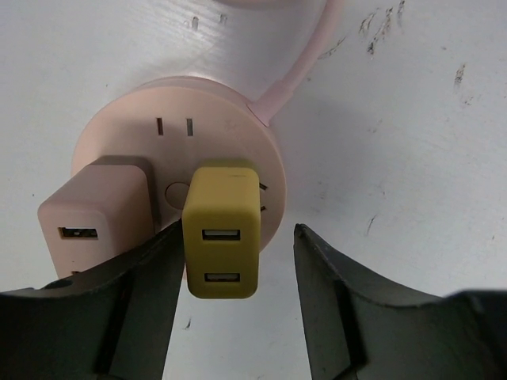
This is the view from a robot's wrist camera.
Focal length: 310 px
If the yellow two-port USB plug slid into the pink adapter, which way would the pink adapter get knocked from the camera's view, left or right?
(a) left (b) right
a
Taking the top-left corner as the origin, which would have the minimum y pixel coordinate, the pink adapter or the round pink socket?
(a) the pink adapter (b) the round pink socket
b
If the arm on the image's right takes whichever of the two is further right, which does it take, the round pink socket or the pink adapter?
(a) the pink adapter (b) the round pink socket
b
